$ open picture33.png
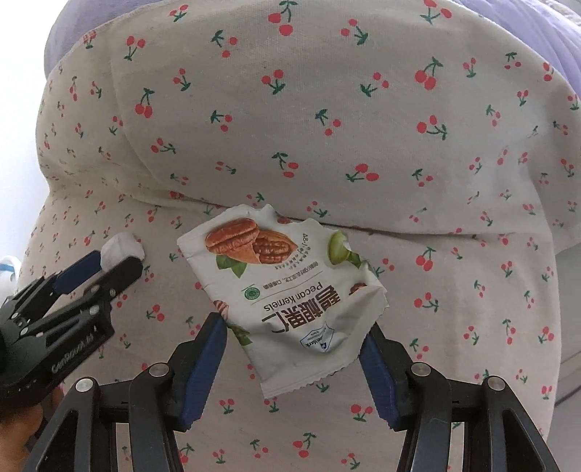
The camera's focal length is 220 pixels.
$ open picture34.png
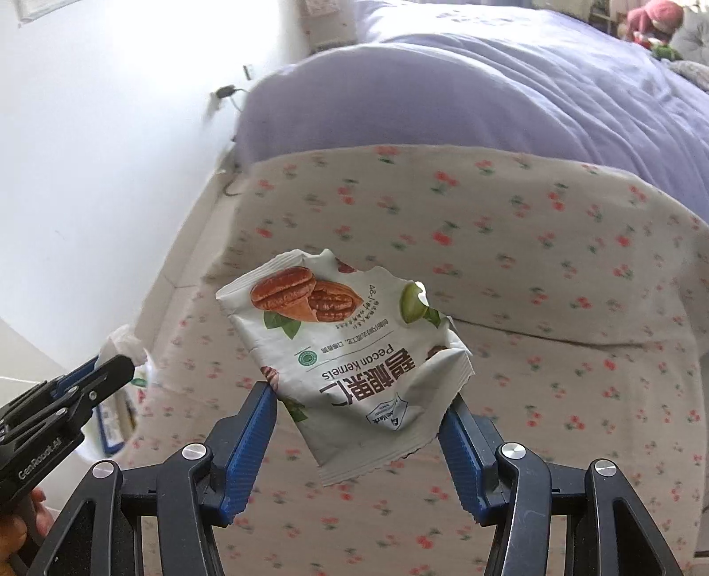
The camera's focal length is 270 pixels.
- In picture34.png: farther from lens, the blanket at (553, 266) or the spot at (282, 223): The spot at (282, 223).
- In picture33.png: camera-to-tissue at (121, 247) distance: 6.7 in.
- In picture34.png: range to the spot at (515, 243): 7.5 in.
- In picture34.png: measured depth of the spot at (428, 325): 4.3 in.
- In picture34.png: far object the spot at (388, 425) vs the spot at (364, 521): The spot at (364, 521).
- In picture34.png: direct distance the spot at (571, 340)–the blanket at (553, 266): 3.4 in.
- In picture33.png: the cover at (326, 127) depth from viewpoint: 4.3 in.
